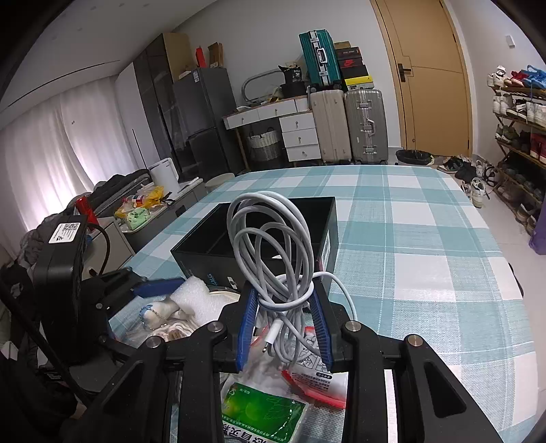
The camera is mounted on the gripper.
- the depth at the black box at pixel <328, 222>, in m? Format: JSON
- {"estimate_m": 0.203}
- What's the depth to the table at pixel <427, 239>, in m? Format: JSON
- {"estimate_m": 0.250}
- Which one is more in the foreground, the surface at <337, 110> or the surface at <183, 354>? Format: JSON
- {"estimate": "surface at <183, 354>"}
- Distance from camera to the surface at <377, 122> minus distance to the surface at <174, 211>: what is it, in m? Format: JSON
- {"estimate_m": 0.473}
